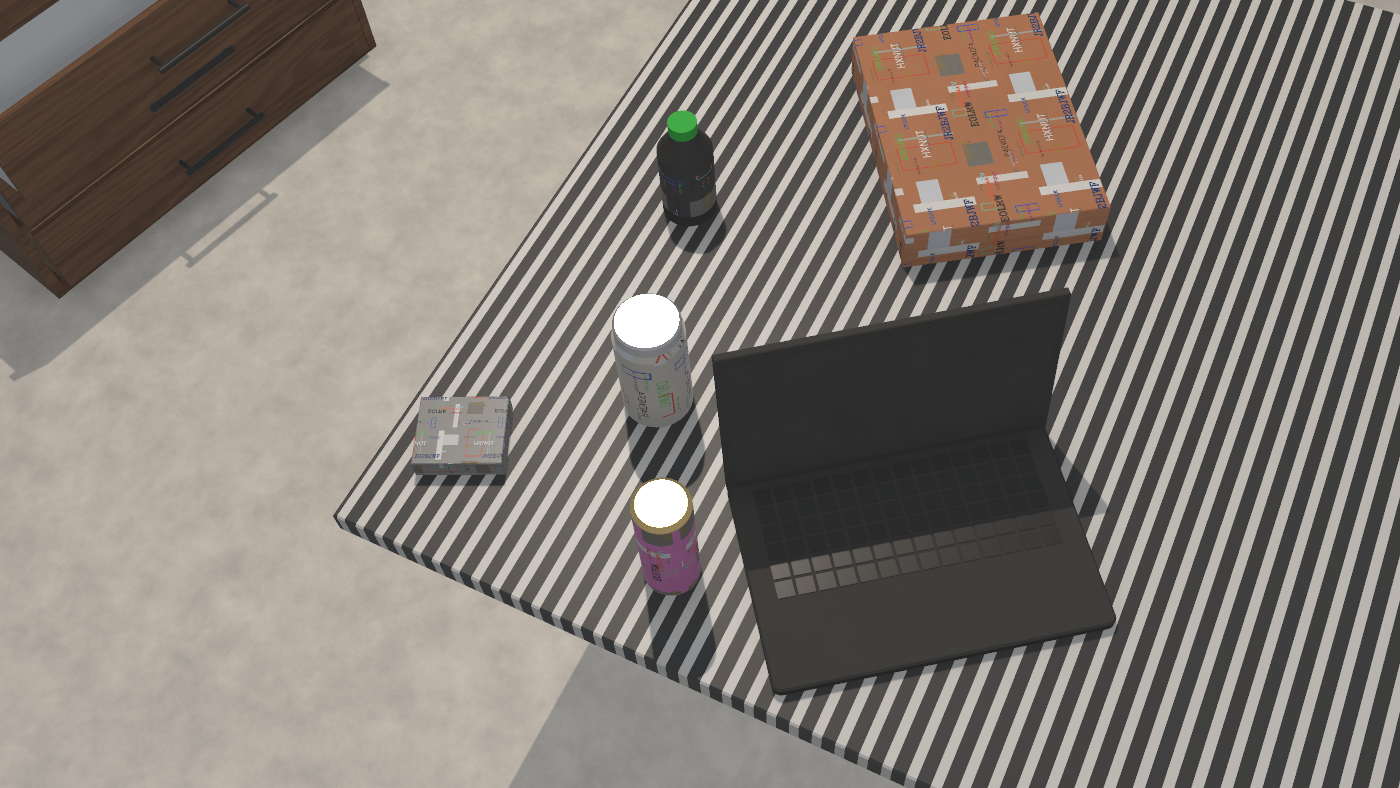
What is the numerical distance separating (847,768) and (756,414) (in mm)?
737

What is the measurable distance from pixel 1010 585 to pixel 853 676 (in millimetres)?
165

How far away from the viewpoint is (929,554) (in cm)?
126.6

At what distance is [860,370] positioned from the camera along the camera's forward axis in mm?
1212

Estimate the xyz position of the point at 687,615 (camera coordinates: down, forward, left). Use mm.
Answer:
(199, 1262, 11)

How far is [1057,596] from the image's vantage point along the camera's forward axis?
1.239 metres

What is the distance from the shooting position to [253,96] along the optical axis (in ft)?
7.689

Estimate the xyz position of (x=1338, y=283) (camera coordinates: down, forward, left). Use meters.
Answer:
(-0.111, 1.413, -0.643)

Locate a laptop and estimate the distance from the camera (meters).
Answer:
(905, 493), 1.300 meters

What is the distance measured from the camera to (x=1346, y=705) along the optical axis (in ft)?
3.891

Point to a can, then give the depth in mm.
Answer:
(666, 535), 1165 mm

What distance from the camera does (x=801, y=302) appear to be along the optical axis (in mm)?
1437

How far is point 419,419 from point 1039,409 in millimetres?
590

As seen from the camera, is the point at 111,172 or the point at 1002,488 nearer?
the point at 1002,488

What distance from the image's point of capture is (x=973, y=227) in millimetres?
1410

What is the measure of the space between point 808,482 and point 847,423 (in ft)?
0.256

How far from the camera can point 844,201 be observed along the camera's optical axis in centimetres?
150.3

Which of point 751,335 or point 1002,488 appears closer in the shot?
point 1002,488
